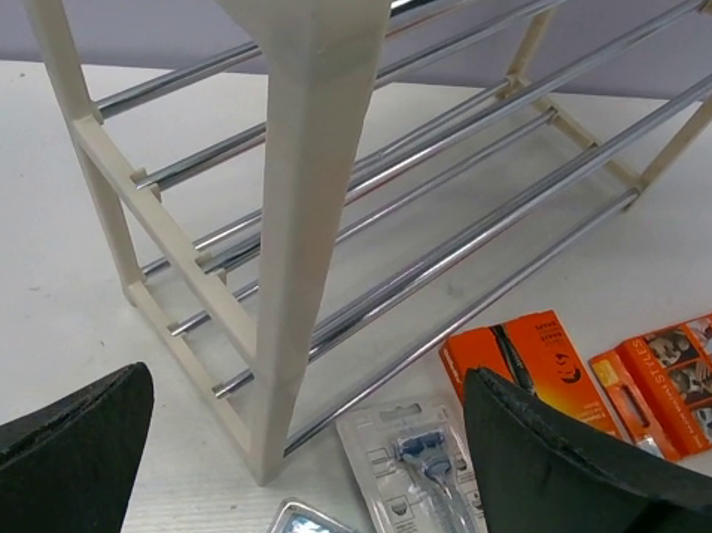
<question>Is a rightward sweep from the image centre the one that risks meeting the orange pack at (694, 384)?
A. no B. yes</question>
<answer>B</answer>
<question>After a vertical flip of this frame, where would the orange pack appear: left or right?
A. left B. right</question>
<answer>B</answer>
